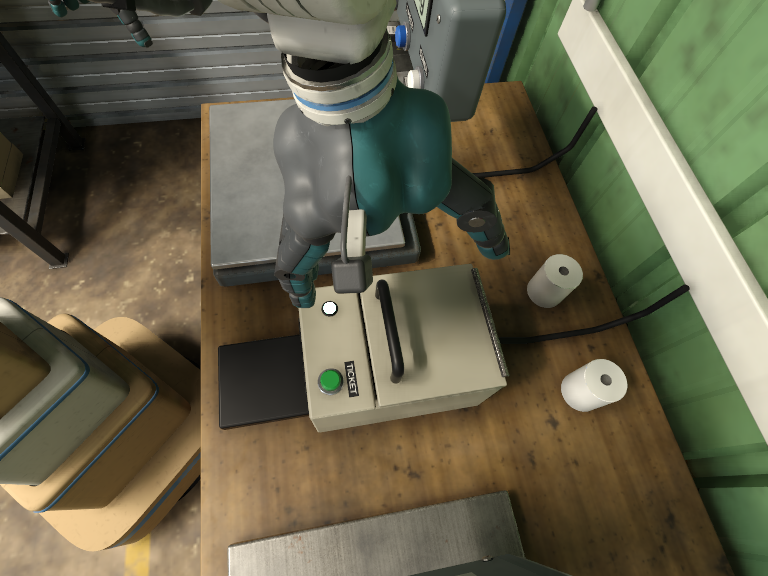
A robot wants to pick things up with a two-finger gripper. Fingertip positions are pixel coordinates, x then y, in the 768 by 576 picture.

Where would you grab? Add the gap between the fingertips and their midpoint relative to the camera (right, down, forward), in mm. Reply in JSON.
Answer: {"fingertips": [[578, 359], [610, 412]], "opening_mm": 81, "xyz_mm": [301, 140, 626]}

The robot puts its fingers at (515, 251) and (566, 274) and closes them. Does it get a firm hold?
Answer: No

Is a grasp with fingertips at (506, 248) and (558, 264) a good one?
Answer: No

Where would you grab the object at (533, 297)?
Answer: [[534, 264], [575, 297]]

